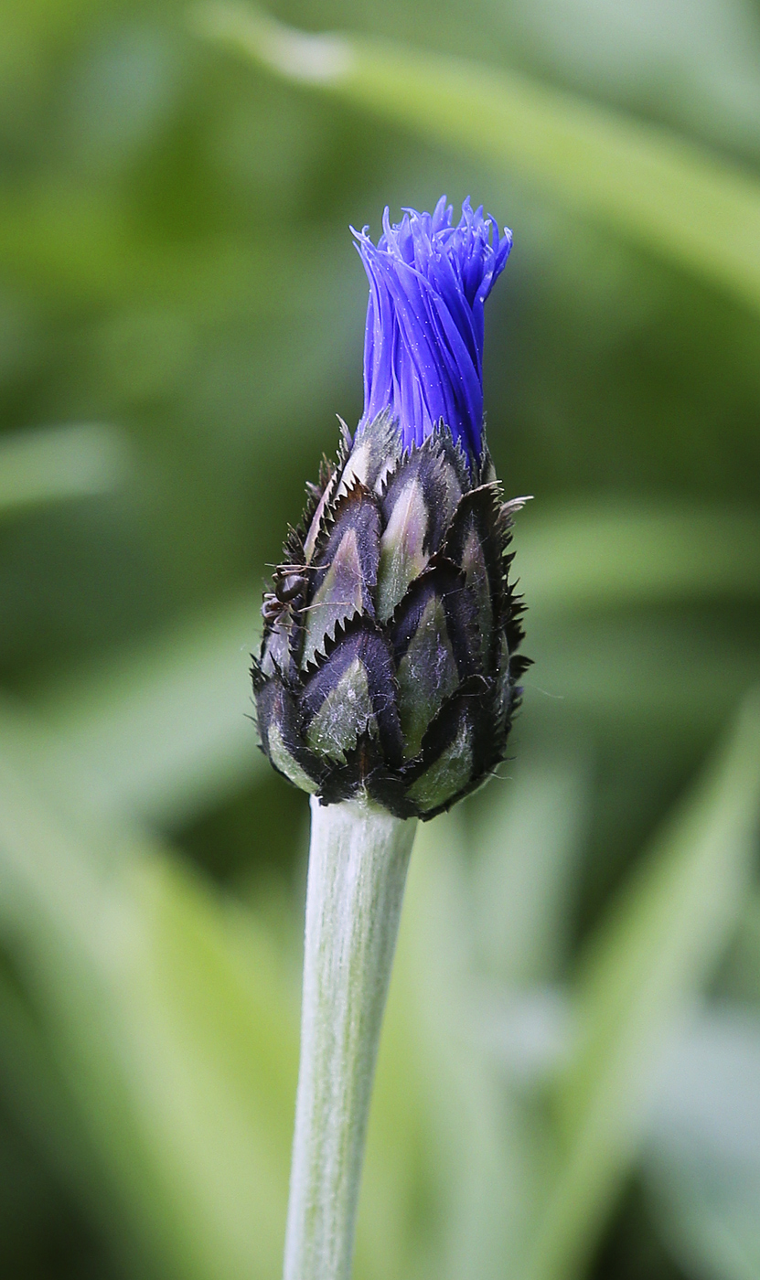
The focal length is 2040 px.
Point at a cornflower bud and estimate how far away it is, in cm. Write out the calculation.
Pixel: (401, 550)
Edges: (375, 802), (442, 197)
Span in the image = √((442 − 375)² + (802 − 197)²) = 609 px
True span ≈ 3.4 cm
Depth = focal length × true span / span in the image = 2040 × 3.4 / 609 = 11.4 cm
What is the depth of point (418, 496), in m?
0.11
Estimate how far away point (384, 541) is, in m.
0.11
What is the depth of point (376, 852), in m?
0.12
